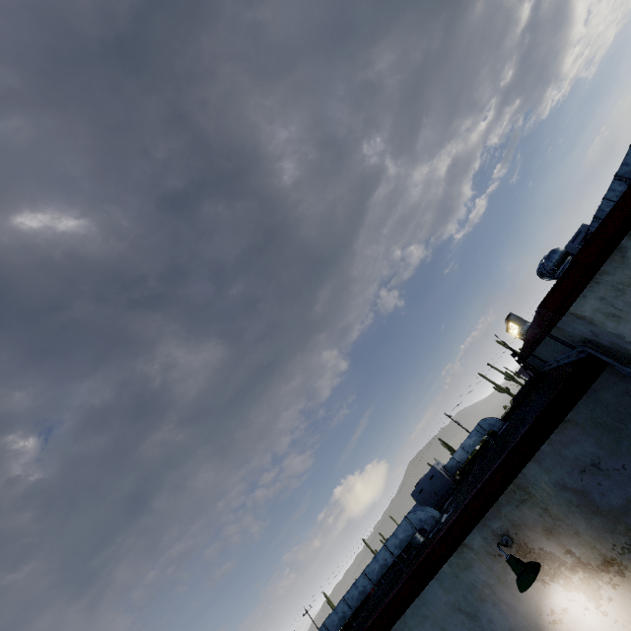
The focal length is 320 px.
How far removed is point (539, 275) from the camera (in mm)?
5793

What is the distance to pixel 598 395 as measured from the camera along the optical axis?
4.50 metres

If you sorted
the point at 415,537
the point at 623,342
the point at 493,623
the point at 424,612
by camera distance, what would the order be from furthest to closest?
the point at 415,537
the point at 424,612
the point at 493,623
the point at 623,342

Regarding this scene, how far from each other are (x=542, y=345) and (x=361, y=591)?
7893 mm

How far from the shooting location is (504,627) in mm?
4570

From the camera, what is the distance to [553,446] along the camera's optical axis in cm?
465

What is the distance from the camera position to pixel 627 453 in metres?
4.25

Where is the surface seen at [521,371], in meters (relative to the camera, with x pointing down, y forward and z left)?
(3.08, 17.47, -11.38)

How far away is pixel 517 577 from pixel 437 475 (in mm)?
7498

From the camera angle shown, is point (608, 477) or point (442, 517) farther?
point (442, 517)

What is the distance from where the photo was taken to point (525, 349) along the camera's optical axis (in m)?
7.98

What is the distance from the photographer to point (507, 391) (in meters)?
67.6

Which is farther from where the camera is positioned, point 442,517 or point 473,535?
point 442,517

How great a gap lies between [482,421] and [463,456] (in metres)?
1.43

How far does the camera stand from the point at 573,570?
431 centimetres

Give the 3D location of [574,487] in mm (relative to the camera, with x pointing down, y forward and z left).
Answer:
(2430, 4457, -3656)

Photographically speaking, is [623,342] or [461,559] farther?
[461,559]

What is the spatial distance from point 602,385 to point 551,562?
102 inches

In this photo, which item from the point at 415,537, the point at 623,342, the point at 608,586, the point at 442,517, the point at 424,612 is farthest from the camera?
the point at 415,537

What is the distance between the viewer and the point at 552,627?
432 centimetres

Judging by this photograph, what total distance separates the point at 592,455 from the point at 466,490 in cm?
440

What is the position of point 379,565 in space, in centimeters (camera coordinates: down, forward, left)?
(665, 840, -169)

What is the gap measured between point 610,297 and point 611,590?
3.88 meters
